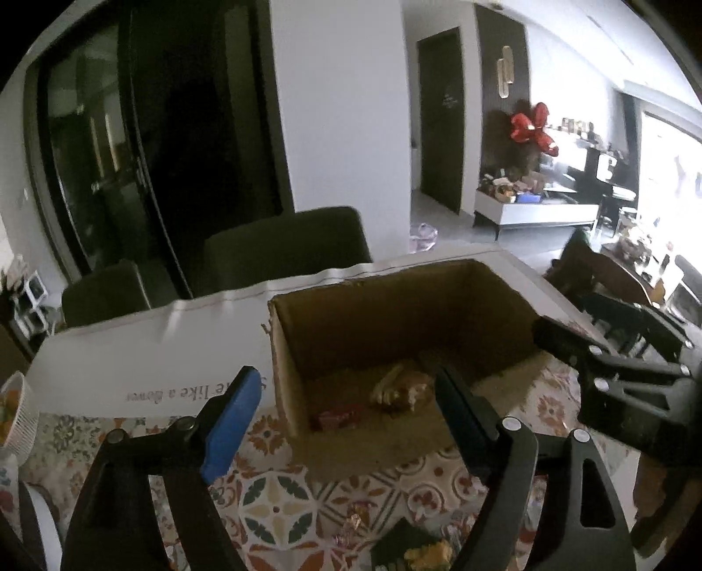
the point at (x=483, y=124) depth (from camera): 1.793 m.
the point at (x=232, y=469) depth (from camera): 0.251 m.
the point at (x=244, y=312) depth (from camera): 0.479 m.
